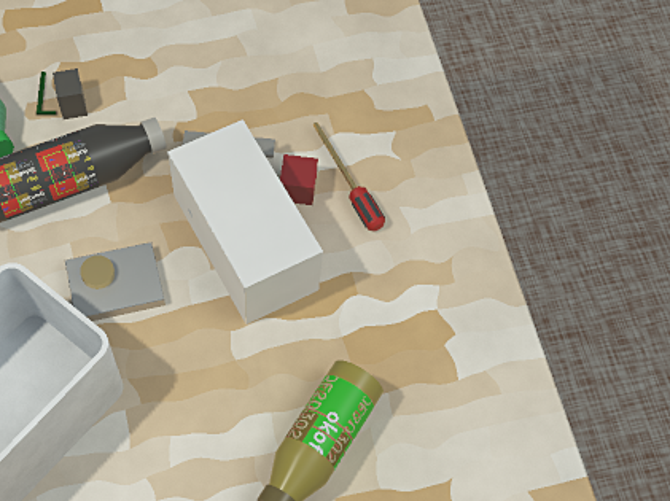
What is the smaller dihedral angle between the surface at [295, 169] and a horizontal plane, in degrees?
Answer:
0
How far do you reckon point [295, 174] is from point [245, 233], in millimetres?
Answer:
99
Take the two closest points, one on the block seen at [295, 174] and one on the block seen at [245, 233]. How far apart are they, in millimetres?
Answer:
10
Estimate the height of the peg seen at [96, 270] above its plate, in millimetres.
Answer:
8
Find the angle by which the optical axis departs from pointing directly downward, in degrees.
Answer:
27
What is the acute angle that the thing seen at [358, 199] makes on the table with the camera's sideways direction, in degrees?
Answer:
62
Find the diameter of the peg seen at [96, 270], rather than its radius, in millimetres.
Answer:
28
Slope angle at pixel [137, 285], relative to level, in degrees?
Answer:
0
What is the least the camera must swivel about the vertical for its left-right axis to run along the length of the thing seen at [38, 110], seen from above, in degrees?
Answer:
89
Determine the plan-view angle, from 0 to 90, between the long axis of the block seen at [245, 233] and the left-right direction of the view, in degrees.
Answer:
61
